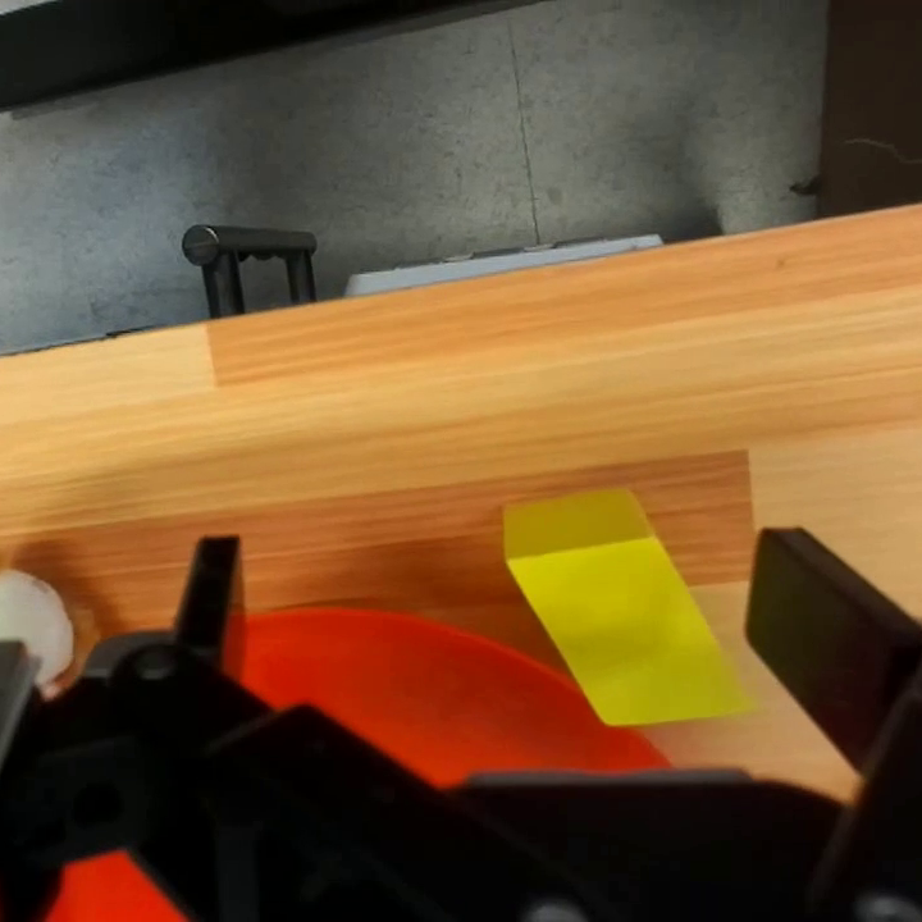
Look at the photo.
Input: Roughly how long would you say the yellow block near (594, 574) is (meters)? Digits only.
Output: 0.053
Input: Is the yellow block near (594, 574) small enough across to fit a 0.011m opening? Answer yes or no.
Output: no
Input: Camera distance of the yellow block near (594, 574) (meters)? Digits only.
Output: 0.181
